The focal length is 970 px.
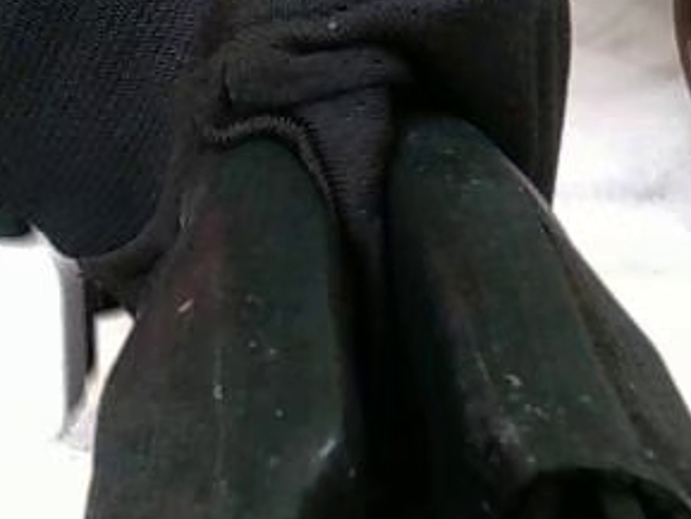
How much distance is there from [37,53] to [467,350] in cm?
8.5

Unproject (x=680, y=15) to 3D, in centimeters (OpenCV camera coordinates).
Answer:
(33.0, -24.1, 95.6)

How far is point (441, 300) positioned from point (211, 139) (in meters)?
0.027

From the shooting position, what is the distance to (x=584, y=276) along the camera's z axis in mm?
68

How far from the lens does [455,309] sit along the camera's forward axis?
63 millimetres

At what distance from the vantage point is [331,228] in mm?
69

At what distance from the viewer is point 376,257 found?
0.234 ft

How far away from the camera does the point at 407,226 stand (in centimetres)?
7.0

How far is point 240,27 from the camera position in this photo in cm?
8.8

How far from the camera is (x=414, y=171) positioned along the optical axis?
0.239 feet

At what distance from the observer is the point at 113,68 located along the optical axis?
12.3 centimetres

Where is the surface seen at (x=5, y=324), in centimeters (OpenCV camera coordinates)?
(-8.9, 1.7, 25.0)

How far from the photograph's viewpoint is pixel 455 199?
0.069m

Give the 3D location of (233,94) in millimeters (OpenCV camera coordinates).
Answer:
(-9, -14, 81)

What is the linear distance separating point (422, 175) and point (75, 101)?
0.070 m
